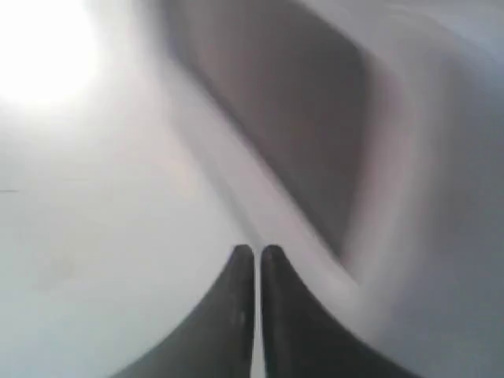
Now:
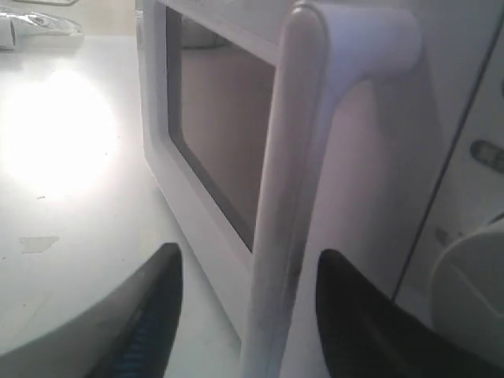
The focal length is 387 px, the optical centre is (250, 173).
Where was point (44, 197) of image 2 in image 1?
[79, 109]
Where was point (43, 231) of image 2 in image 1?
[81, 150]
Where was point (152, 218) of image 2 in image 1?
[189, 155]
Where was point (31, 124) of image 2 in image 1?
[58, 11]
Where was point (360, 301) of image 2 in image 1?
on the gripper
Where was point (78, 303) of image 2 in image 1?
[121, 238]
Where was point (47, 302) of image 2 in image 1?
[91, 232]
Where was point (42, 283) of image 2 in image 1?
[84, 210]
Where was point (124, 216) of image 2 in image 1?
[162, 147]
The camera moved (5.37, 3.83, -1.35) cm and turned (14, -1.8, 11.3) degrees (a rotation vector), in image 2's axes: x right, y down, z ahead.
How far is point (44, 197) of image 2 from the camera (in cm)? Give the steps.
Same point in image 1: (79, 109)
Lens distortion: small
With the camera's turn undone = (79, 109) rotated by (-14, 1.8, -11.3) degrees = (93, 237)
Disparity in x = 93 - 44 = 49 px
Pixels from centre = 93 - 250 = -157 px
Depth = (focal length * move right - pixels from centre * move ahead) / disparity = (387 * 5.37 - (-157) * (-1.35)) / 49 = (2078.19 - 211.95) / 49 = 1866.24 / 49 = 38.1 cm
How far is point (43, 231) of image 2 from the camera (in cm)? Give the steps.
Same point in image 1: (81, 150)
Lens distortion: small
With the camera's turn undone = (81, 150) rotated by (-14, 1.8, -11.3) degrees = (99, 278)
Disparity in x = 99 - 43 = 56 px
Pixels from centre = 99 - 250 = -151 px
Depth = (focal length * move right - pixels from centre * move ahead) / disparity = (387 * 5.37 - (-151) * (-1.35)) / 56 = (2078.19 - 203.85) / 56 = 1874.34 / 56 = 33.5 cm
